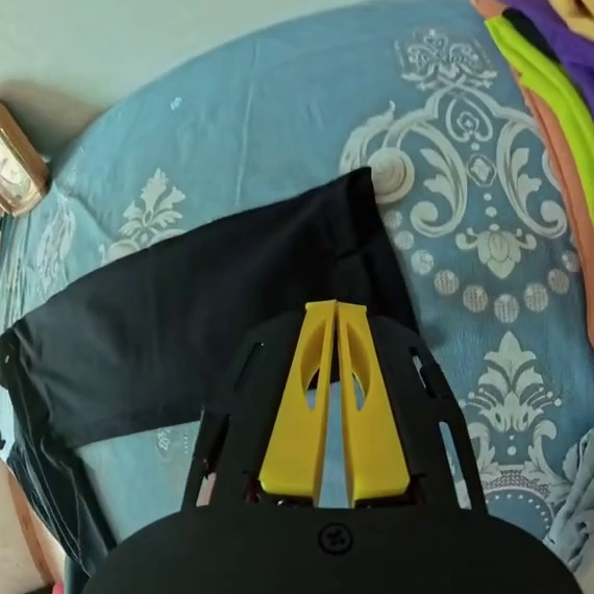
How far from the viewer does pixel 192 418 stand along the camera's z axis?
253mm

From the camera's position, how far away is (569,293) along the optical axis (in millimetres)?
142

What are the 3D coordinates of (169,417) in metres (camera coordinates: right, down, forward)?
(-0.131, 0.117, 0.265)

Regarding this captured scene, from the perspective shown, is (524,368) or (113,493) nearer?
(524,368)

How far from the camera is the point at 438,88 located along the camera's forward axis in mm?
215

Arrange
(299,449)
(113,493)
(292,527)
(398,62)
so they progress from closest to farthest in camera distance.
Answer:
(292,527) < (299,449) < (398,62) < (113,493)

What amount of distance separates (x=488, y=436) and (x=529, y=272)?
0.12 meters

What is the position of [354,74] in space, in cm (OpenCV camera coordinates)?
(5.3, -23.6, 25.4)

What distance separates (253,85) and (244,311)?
0.914ft

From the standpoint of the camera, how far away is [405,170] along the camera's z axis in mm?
213

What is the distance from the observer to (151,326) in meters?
0.30

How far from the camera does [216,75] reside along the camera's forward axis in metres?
0.35

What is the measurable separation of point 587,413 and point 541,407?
3.8 centimetres

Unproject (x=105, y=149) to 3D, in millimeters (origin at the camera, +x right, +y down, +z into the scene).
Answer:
(-371, -279, 458)

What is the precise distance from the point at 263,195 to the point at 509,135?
226mm

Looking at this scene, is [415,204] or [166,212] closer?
[415,204]

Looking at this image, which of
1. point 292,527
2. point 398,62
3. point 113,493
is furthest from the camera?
point 113,493

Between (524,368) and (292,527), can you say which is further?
(524,368)

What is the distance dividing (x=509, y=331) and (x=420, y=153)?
15.7 cm

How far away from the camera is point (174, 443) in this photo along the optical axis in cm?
25.8

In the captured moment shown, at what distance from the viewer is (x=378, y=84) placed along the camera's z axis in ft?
0.79

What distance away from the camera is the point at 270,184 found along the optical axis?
265 millimetres

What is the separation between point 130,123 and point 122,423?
48.4 centimetres
